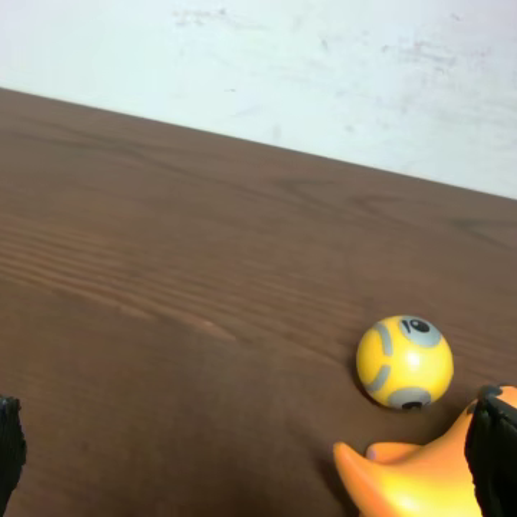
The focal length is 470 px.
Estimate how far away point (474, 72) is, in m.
0.525
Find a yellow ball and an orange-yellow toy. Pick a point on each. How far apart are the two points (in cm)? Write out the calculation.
Yellow ball: pixel (402, 352), depth ≈ 27.3 cm
Orange-yellow toy: pixel (412, 480), depth ≈ 20.3 cm
Difference across the image ≈ 4.7 cm
Depth difference = 27.3 − 20.3 = 7.0 cm
Distance = √(difference across the image² + depth difference²) = √(4.7² + 7.0²) = 8.4 cm
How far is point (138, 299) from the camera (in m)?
0.352
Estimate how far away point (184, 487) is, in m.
0.244
